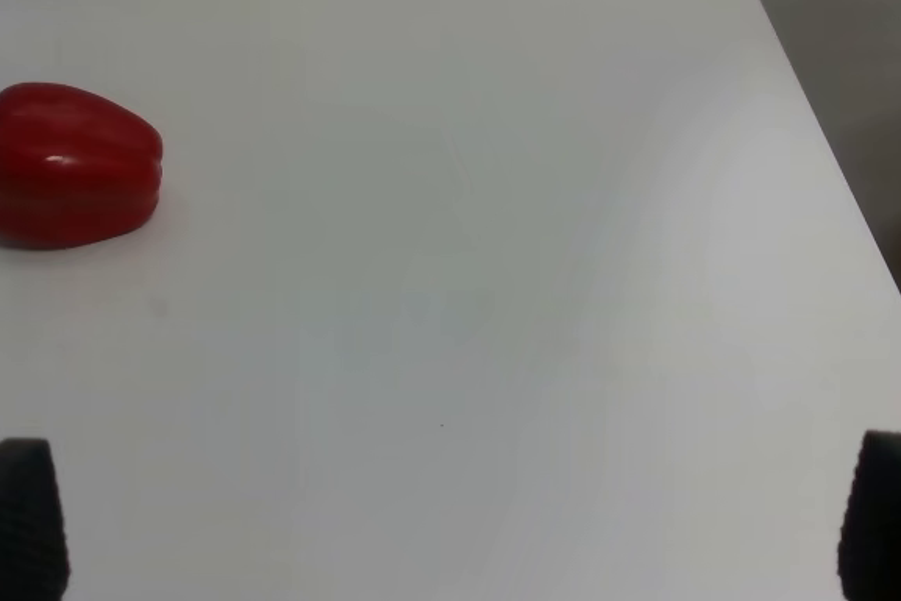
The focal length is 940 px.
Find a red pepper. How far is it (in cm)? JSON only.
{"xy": [71, 175], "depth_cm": 45.3}
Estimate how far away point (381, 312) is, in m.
0.472
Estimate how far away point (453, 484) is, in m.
0.410
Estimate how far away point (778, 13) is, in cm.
74.2
